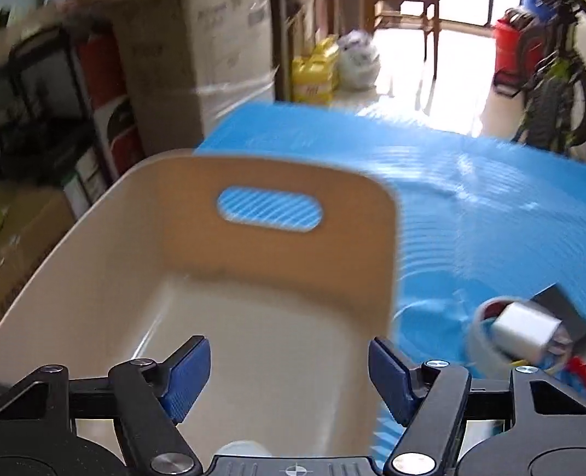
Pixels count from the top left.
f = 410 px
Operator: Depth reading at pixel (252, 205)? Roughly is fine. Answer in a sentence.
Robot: It's roughly 17 inches from the lens.
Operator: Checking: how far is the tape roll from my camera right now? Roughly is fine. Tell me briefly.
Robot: Approximately 11 inches.
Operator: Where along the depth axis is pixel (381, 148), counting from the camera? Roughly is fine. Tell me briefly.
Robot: 20 inches, roughly.
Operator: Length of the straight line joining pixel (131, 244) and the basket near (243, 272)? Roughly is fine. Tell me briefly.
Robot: Estimated: 4 inches.
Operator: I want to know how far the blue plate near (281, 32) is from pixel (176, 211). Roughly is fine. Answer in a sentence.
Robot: I can't answer that: there isn't a blue plate in the photo.
